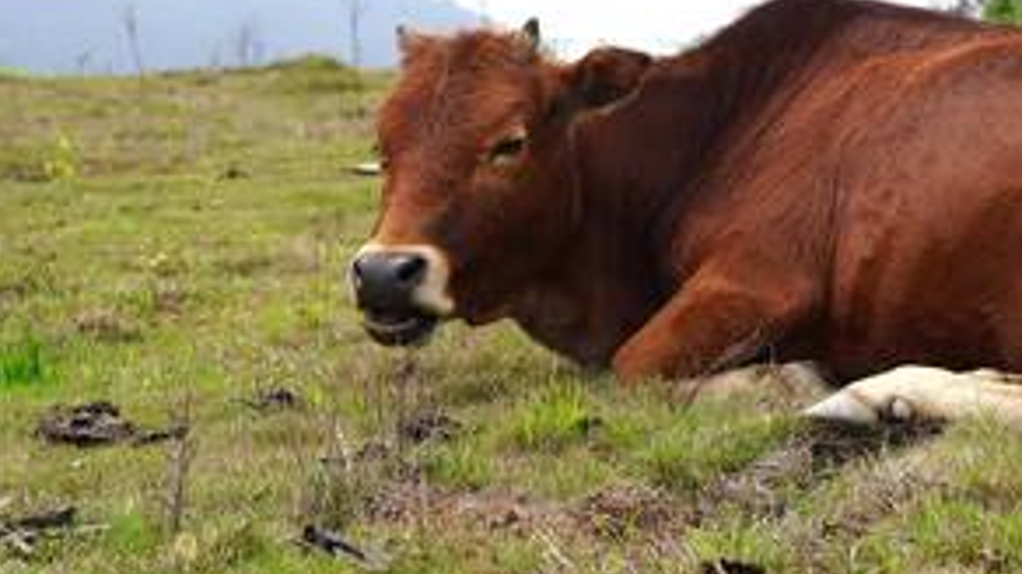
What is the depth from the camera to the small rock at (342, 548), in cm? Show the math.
Edges: (299, 533), (375, 562)
True size across the view ≈ 22.5 cm
Size in pixels = √((375 - 299)² + (562 - 533)²) = 81 px
Focal length ≈ 2150 px
Depth = focal length · true size / size in pixels = 2150 · 22.5 / 81 = 597.2 cm
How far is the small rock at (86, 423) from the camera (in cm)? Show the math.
Edges: (37, 431), (130, 421)
True size across the view ≈ 37.2 cm
Size in pixels = √((130 - 37)² + (431 - 421)²) = 94 px
Depth = focal length · true size / size in pixels = 2150 · 37.2 / 94 = 850.9 cm
